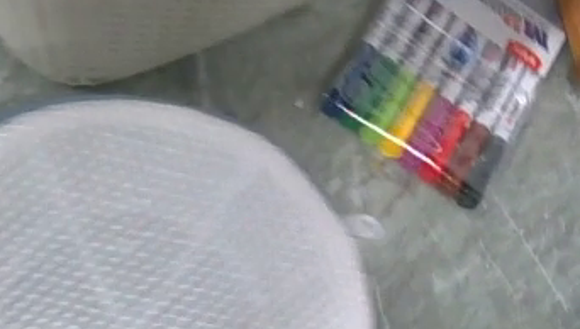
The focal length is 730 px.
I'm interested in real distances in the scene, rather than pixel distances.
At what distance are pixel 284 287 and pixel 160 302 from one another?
0.040m

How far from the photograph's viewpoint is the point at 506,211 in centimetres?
40.6

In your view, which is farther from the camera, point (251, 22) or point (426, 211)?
point (426, 211)

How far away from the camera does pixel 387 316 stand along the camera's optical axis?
0.378 meters

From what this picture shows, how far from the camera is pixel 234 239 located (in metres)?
0.235

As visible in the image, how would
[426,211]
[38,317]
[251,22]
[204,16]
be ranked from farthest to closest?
[426,211] → [251,22] → [204,16] → [38,317]

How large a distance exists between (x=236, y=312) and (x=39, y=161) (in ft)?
0.253

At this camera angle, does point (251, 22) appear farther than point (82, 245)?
Yes

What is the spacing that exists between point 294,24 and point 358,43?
0.036 metres

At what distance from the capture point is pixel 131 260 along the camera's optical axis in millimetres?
231

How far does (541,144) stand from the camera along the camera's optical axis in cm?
41.9

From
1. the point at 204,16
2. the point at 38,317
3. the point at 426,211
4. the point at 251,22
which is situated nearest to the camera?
the point at 38,317

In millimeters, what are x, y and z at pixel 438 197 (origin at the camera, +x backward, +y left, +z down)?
(-398, -80, 19)

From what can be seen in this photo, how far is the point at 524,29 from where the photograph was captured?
1.358 feet

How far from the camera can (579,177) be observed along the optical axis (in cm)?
42.1

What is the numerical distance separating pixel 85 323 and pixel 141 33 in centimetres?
12.4

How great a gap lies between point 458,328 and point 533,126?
12.2 centimetres

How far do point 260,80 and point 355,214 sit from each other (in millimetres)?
85

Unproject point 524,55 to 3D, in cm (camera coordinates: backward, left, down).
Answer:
(-41.1, -12.8, -5.8)

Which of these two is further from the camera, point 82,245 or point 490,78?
point 490,78

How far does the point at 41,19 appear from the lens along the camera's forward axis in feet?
0.866

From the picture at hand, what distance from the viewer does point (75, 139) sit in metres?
0.227

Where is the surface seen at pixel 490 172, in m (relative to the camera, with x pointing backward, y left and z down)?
(-0.396, -0.107, 0.005)
